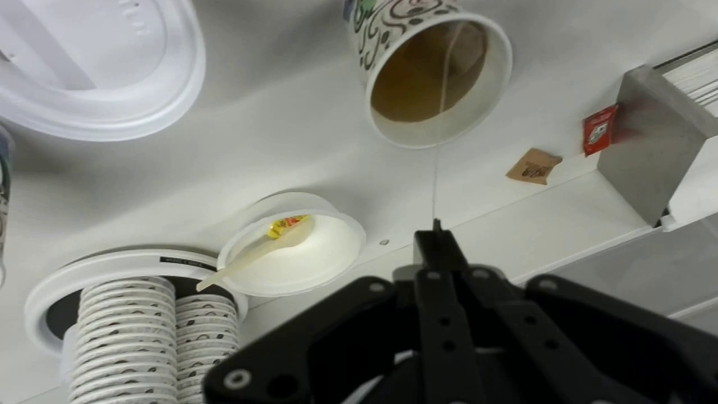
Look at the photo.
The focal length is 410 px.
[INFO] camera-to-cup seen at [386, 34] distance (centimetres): 21.9
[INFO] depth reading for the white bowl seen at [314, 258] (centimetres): 48.8
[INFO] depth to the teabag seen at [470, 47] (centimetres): 25.5
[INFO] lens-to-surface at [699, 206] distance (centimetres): 48.3
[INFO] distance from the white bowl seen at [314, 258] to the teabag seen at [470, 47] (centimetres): 30.9
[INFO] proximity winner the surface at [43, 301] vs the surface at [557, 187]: surface at [43, 301]
